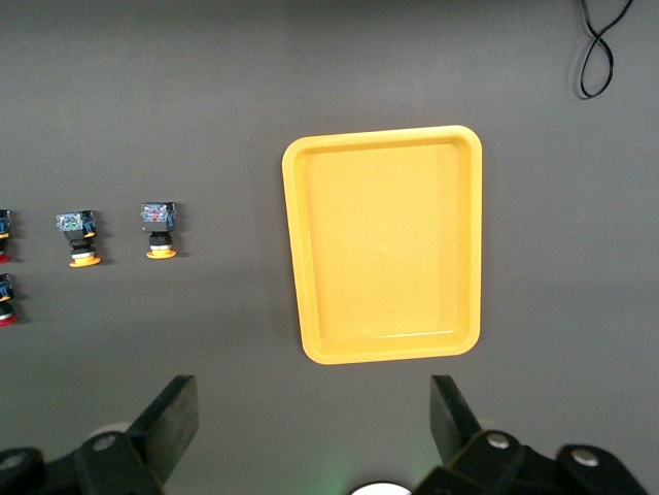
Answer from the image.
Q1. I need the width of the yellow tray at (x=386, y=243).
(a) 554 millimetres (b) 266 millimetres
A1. b

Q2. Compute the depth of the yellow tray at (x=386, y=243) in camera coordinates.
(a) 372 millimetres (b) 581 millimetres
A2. b

